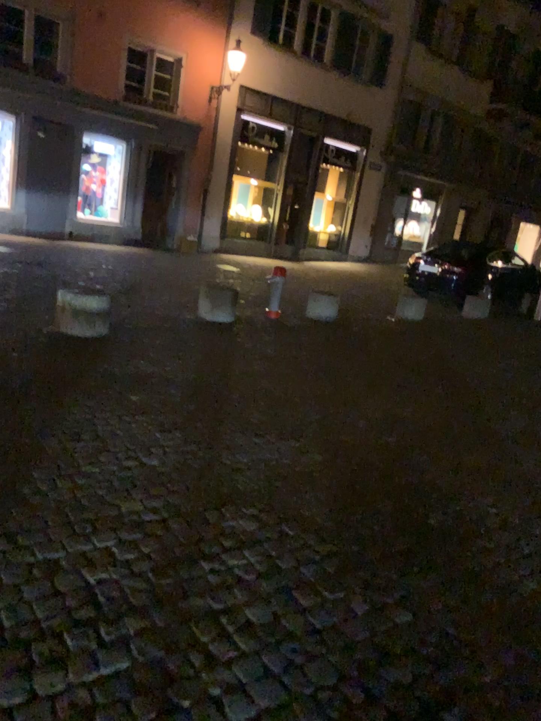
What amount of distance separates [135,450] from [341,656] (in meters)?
1.68

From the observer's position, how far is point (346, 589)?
87.8 inches

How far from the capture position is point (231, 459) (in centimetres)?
326

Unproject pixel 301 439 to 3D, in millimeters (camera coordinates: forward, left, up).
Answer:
(3715, -199, -541)

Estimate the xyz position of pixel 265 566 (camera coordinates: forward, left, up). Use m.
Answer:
(2.30, 0.02, -0.82)

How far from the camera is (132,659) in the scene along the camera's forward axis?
1.74m

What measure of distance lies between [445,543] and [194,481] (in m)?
1.21

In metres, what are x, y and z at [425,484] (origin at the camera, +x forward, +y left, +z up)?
(3.29, -0.86, -0.73)

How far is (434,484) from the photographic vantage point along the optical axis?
3309mm

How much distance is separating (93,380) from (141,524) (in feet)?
6.28

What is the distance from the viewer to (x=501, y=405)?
4.93 metres

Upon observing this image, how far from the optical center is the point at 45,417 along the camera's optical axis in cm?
345

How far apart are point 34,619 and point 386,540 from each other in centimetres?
147

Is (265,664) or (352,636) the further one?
(352,636)

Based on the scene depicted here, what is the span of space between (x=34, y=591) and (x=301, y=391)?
2.97 meters

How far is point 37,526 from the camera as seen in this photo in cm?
235

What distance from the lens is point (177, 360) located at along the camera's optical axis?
4965mm

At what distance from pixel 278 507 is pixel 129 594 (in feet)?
3.05

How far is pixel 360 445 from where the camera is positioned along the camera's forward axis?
12.3 feet
